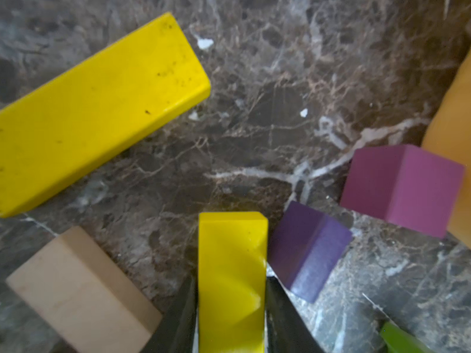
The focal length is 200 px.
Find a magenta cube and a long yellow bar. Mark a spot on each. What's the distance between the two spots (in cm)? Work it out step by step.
Magenta cube: at (400, 189), depth ≈ 7.8 cm
Long yellow bar: at (81, 115), depth ≈ 7.2 cm
Difference in the image plane ≈ 12.4 cm
Depth difference = 7.8 - 7.2 = 0.6 cm
Distance = √(difference in the image plane² + depth difference²) = √(12.4² + 0.6²) = 12.4 cm
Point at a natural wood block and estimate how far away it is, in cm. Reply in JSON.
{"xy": [81, 292], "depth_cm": 7.7}
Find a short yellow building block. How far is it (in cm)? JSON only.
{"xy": [231, 256], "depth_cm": 8.4}
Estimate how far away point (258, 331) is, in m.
0.088
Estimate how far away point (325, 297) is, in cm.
11.0
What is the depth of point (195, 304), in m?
0.085
